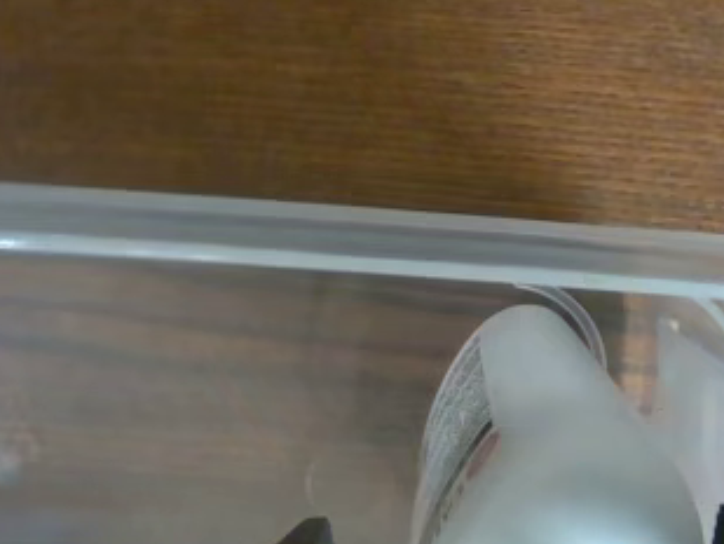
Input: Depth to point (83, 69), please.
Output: 181 mm
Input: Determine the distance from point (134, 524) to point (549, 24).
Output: 151 mm
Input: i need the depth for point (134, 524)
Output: 192 mm
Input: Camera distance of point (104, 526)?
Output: 193 mm
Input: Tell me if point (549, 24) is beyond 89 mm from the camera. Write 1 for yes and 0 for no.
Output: 1
